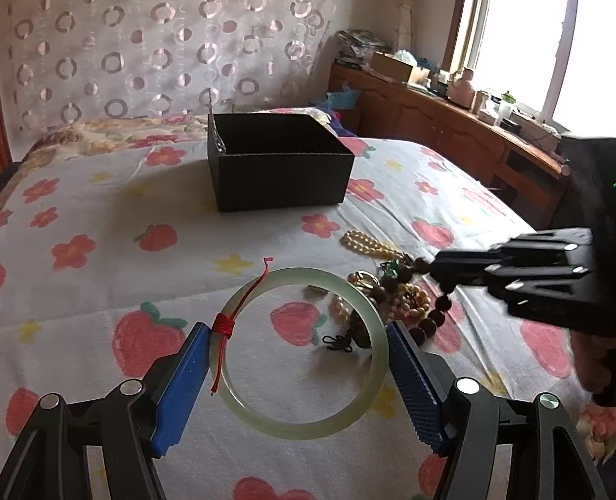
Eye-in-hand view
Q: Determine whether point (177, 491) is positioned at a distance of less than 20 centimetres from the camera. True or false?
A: True.
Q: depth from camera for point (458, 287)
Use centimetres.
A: 24.2 centimetres.
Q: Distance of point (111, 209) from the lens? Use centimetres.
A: 24.7 centimetres.
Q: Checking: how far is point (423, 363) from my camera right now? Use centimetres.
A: 8.5 centimetres.
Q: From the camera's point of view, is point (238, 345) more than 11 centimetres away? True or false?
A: True.
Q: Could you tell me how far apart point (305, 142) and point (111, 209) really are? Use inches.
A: 9.3 inches.
